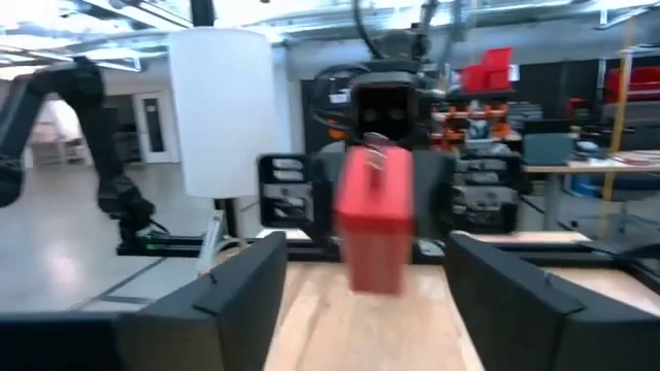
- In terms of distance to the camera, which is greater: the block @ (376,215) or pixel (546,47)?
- pixel (546,47)
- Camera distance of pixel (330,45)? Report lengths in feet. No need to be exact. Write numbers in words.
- sixteen feet
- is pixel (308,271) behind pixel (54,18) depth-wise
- no
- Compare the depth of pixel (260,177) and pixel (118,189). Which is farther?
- pixel (118,189)
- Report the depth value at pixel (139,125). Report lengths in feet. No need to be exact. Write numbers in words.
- sixteen feet
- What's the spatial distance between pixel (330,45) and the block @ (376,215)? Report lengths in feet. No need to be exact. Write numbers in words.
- seventeen feet
